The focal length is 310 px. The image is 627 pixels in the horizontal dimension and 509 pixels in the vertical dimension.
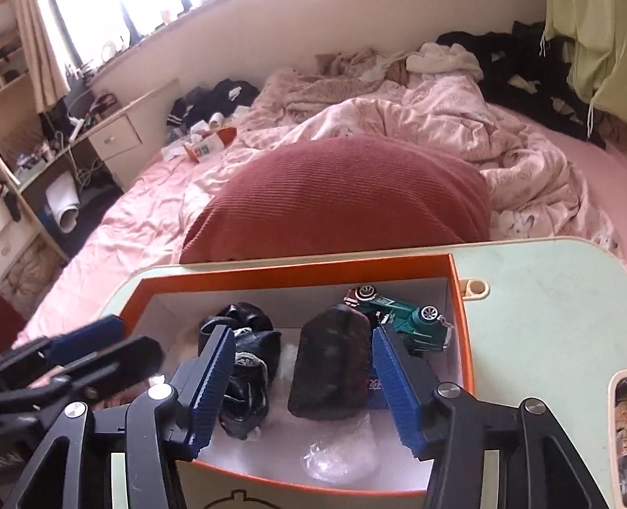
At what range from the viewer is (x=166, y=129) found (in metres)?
1.29

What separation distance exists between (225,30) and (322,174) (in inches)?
49.92

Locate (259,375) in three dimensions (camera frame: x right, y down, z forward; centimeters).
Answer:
(-2.9, 6.5, 15.4)

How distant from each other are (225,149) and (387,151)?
896 mm

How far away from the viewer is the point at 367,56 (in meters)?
0.98

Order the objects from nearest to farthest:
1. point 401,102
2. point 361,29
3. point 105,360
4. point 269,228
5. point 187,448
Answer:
1. point 187,448
2. point 105,360
3. point 269,228
4. point 401,102
5. point 361,29

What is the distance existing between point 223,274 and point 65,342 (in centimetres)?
12.0

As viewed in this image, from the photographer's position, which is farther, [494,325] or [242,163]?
[242,163]

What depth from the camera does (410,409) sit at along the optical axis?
0.244 feet

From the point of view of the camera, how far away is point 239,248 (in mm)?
314

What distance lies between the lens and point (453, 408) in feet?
0.22

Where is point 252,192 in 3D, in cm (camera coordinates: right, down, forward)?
(-6.4, -6.5, 31.5)

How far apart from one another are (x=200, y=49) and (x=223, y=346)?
154.1 cm

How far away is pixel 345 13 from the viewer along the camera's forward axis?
92.0 centimetres

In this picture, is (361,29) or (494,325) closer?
(494,325)

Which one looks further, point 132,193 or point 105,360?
point 132,193

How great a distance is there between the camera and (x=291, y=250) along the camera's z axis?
0.968ft

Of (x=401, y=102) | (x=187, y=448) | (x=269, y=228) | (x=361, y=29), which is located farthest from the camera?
(x=361, y=29)

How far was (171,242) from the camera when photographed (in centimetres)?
70.0

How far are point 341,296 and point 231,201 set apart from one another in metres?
0.18

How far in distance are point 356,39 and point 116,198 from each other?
4.758 feet

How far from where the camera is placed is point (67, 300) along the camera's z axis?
685 mm

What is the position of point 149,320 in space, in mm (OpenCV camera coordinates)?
(-141, 57, 233)
